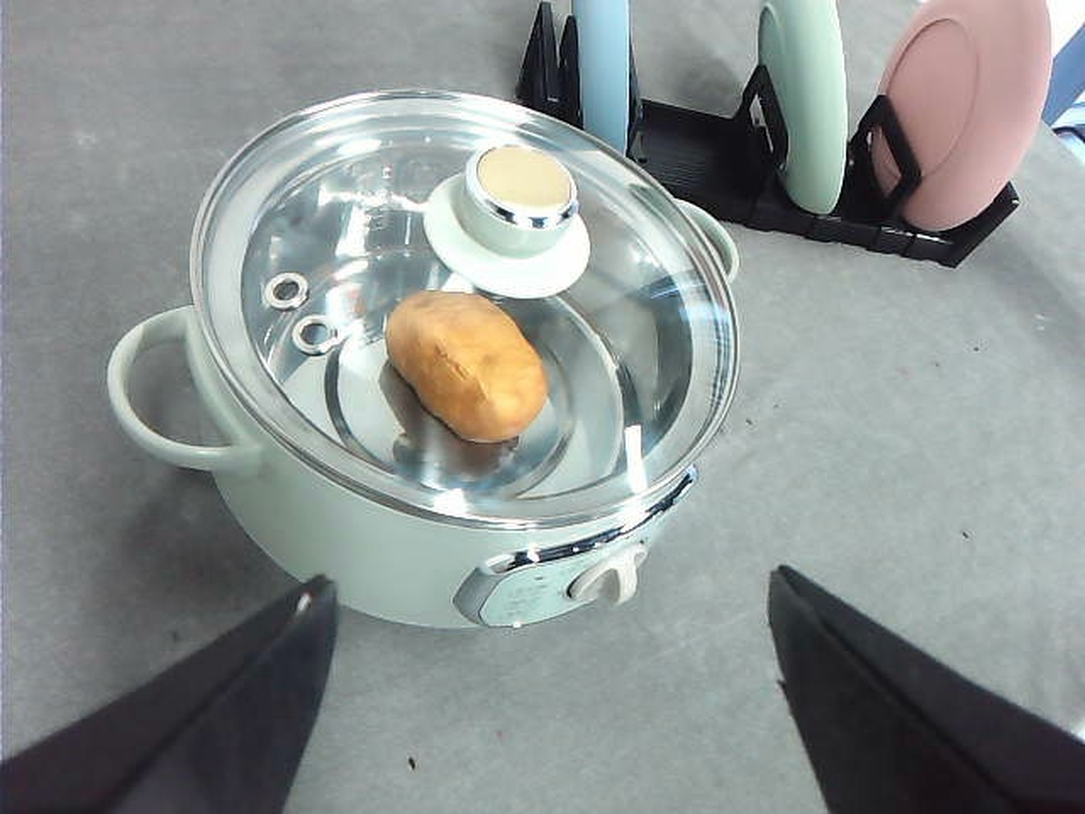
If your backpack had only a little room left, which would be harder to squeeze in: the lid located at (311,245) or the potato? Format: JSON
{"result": "the lid"}

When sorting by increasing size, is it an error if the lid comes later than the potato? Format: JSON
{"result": "no"}

